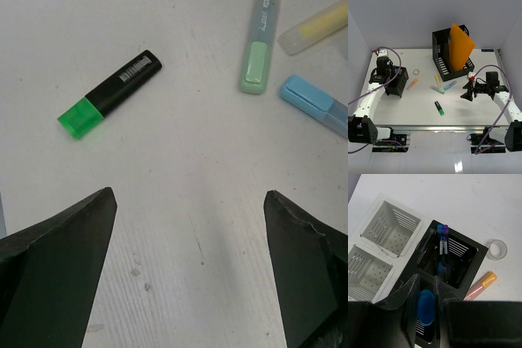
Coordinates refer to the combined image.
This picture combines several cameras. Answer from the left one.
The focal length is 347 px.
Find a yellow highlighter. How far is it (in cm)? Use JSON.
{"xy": [340, 12], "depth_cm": 31.8}
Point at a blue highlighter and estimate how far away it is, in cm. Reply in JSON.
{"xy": [343, 118], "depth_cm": 29.2}
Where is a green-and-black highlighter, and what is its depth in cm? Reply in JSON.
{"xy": [108, 93], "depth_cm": 30.8}
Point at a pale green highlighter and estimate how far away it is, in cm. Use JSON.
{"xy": [257, 45], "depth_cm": 31.2}
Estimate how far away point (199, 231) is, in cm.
28.8
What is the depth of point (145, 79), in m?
0.320
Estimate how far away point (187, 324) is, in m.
0.270
